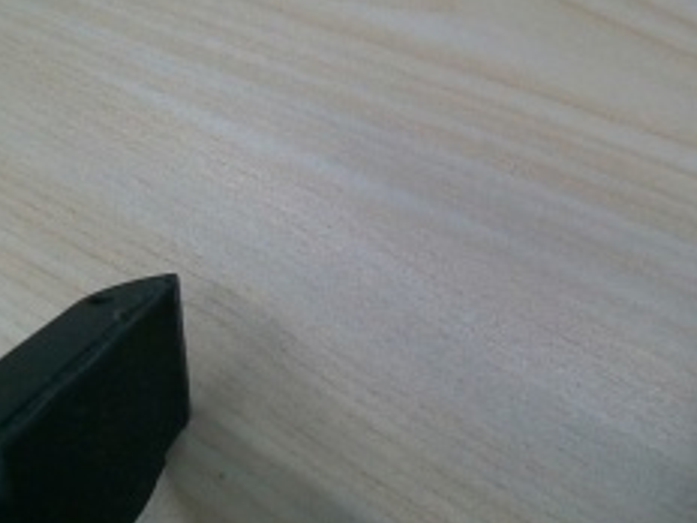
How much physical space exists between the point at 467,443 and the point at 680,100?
78 millimetres

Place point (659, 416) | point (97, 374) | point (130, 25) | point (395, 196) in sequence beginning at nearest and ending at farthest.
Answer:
1. point (97, 374)
2. point (659, 416)
3. point (395, 196)
4. point (130, 25)

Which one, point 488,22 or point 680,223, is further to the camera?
point 488,22

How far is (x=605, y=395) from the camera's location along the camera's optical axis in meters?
0.097

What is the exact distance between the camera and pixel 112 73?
0.447 feet

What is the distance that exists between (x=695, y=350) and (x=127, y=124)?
0.109 meters

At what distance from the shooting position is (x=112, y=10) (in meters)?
0.144

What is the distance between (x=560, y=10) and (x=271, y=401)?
0.320ft

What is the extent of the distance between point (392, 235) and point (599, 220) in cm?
3.6

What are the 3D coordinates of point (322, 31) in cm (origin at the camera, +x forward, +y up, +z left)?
(13.6, 4.8, 0.5)

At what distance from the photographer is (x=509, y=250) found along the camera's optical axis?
0.109 metres

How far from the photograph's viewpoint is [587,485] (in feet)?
0.301

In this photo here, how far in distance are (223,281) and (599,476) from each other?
67 mm

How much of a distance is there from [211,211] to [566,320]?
64 millimetres

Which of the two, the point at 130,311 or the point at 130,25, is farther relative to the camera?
the point at 130,25

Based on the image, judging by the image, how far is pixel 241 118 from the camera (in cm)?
12.8

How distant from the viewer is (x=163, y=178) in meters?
0.123

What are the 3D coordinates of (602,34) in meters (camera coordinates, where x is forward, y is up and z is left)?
(0.128, 0.047, -0.052)

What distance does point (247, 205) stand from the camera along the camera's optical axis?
11.9cm

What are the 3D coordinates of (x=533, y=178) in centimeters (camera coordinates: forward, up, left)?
(11.5, 1.5, -3.4)

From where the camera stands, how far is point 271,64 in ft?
0.436

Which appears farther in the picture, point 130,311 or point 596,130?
point 596,130

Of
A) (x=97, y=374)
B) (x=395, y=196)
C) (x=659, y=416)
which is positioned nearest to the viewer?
(x=97, y=374)
